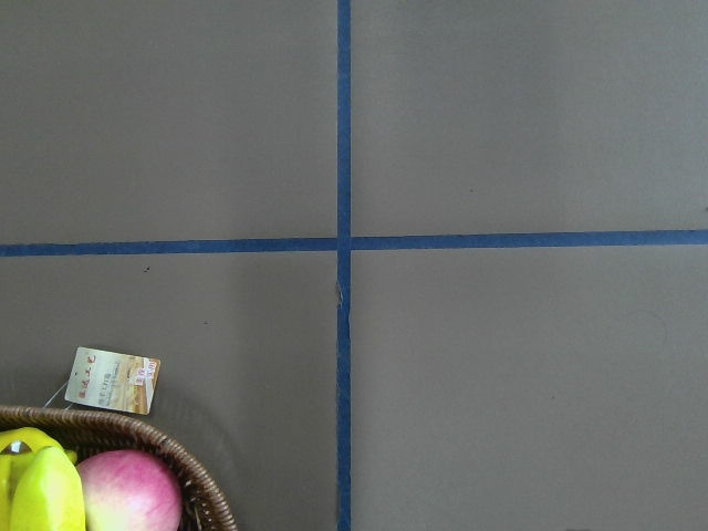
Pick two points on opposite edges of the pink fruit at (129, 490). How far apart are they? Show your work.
Actual span ≈ 6.2 cm
Endpoints: (83, 490), (179, 490)
Apparent span = 179 − 83 = 96 px
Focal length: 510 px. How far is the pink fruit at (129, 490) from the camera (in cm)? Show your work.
Depth = focal length × actual span / apparent span = 510 × 6.2 / 96 = 32.9 cm
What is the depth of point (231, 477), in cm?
38.9
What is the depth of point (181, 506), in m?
0.36
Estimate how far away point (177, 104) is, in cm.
41.5
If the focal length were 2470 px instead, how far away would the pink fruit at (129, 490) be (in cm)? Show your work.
Depth = focal length × actual span / apparent span = 2470 × 6.2 / 96 = 159.5 cm
